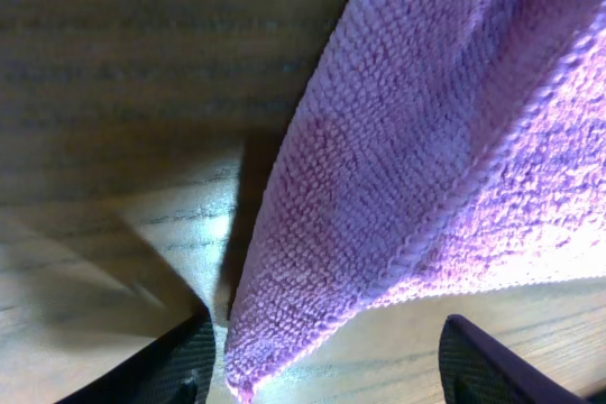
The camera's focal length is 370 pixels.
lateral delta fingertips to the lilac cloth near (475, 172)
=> Looks like 1.4in to the right.
